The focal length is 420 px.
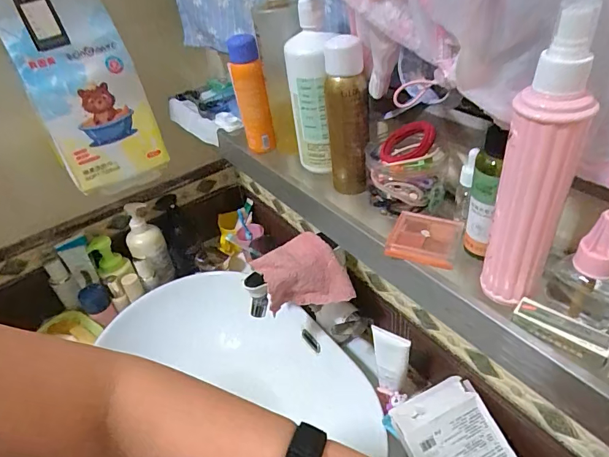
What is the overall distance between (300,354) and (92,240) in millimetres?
467

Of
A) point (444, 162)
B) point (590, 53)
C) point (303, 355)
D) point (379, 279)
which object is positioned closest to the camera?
point (590, 53)

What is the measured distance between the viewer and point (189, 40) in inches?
29.67

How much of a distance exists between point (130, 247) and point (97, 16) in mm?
426

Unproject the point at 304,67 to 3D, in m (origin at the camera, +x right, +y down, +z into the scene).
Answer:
(0.000, -0.174, 0.455)

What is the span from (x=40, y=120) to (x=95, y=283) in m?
0.323

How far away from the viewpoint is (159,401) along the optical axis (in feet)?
0.993

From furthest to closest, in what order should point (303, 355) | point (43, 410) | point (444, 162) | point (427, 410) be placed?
point (303, 355) → point (427, 410) → point (444, 162) → point (43, 410)

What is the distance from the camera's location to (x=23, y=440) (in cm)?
26.8

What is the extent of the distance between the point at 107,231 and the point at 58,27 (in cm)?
39.7

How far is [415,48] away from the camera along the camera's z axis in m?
0.333

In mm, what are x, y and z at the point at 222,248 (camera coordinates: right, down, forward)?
(-184, 44, 964)

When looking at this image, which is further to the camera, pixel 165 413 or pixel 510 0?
pixel 165 413

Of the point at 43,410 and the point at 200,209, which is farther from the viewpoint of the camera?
the point at 200,209

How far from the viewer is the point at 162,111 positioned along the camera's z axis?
93.8cm

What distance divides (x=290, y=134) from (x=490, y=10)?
348 mm

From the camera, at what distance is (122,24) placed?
853 millimetres

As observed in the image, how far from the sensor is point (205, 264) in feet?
3.127

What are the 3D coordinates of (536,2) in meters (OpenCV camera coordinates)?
(0.129, -0.125, 0.229)

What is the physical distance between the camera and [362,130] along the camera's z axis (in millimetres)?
458

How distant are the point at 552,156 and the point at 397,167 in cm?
17.0

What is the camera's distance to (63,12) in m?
0.638

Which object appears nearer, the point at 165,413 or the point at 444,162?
the point at 165,413
